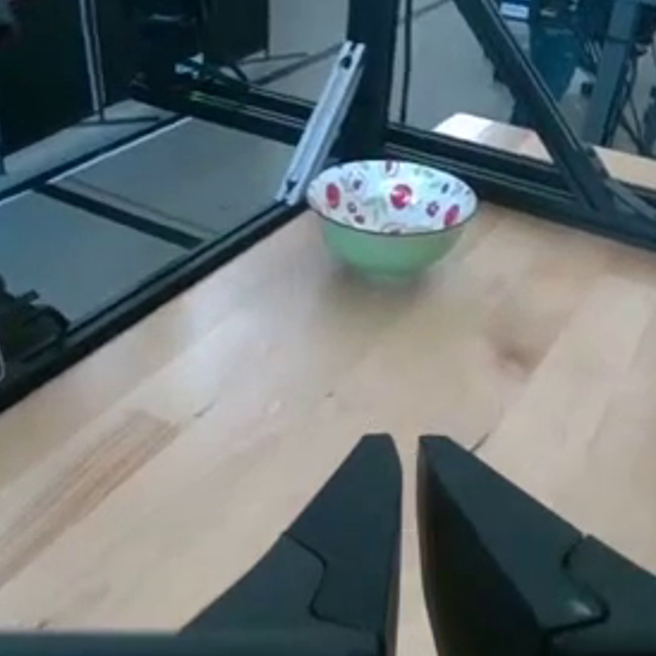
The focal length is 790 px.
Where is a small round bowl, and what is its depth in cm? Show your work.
Position in the image: (396, 207)
Edge pixels: (322, 220), (468, 220)
Size in the image = 468 - 322 = 146 px
True size ≈ 11.9 cm
Distance = focal length × true size / size in the image = 790 × 11.9 / 146 = 64.4 cm
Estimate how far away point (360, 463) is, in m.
0.091
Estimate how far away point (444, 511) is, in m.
0.080
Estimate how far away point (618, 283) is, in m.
0.645
